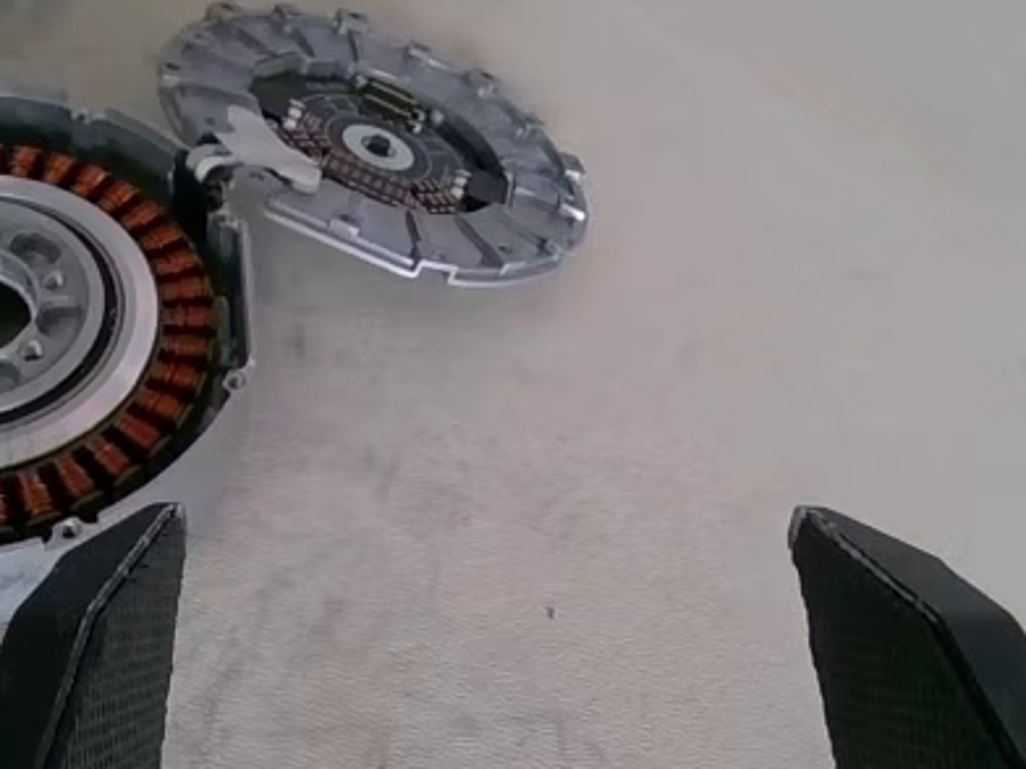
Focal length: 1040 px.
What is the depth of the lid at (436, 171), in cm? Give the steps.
Physical size ≈ 9.1 cm
Edges: (169, 49), (581, 238)
Size in the image = √((581 - 169)² + (238 - 49)²) = 453 px
Distance = focal length · physical size / size in the image = 1040 · 9.1 / 453 = 20.9 cm
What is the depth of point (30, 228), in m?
0.173
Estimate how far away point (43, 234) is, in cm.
17.3
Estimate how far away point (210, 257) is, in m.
0.187
